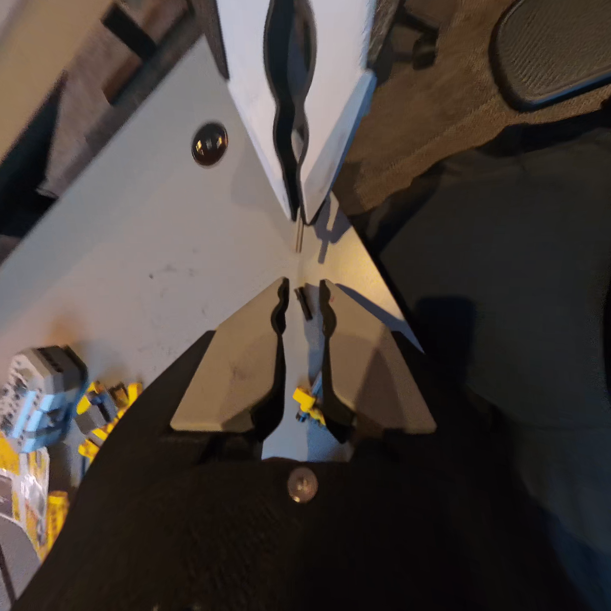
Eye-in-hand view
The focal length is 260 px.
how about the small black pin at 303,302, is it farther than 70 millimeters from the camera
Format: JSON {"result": true}
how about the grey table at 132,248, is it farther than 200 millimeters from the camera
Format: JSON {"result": true}
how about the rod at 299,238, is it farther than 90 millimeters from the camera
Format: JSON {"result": true}
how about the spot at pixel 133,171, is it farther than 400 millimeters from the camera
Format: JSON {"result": false}
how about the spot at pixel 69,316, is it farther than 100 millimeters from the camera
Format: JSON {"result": true}
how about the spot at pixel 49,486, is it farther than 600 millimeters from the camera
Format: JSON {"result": false}
